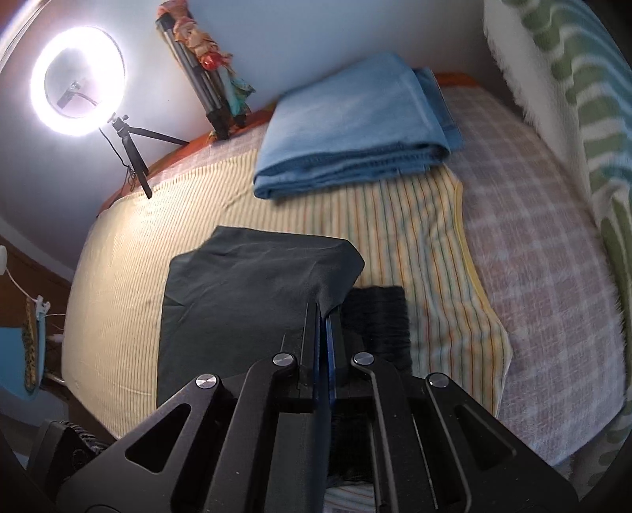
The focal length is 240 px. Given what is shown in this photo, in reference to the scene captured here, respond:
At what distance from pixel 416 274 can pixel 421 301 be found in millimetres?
26

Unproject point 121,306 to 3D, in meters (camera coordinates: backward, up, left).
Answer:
(-0.323, -0.094, 0.340)

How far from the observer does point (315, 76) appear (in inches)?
15.73

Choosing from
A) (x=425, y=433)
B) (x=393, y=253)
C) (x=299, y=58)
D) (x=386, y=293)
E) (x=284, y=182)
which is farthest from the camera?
(x=299, y=58)

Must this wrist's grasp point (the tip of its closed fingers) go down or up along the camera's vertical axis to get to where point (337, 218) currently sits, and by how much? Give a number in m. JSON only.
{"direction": "up", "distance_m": 0.074}

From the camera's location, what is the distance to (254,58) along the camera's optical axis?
35.5cm

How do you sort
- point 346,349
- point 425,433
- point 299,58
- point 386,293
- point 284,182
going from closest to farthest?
point 425,433 < point 346,349 < point 386,293 < point 284,182 < point 299,58

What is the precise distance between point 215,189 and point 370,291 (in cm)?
30.0

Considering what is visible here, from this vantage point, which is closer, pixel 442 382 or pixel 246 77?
pixel 442 382

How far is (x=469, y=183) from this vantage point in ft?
0.770

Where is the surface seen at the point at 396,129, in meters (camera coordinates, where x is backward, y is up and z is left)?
(-0.247, 0.145, -0.095)

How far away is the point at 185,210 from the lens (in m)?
0.370

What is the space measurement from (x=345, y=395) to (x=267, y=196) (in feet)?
0.871

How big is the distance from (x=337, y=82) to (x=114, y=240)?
0.588 metres

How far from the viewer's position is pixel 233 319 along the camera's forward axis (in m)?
0.206

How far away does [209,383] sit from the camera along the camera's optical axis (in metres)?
0.065

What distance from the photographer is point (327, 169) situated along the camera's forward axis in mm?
271

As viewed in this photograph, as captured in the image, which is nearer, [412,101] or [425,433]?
[425,433]

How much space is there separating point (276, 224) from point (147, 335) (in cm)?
25.2

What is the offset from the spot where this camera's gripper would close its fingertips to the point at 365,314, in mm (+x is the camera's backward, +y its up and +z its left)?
(-48, -9, -37)

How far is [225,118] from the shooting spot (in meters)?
0.414

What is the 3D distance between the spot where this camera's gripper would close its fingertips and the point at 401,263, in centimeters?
12.3

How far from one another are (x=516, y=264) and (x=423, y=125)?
0.183m

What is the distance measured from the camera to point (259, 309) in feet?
0.661

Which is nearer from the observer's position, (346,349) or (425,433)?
(425,433)

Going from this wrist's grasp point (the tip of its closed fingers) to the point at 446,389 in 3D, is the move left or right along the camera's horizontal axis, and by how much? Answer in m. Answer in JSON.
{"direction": "right", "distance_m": 0.041}

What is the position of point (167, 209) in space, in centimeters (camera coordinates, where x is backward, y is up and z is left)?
(-39.3, 8.3, 27.6)
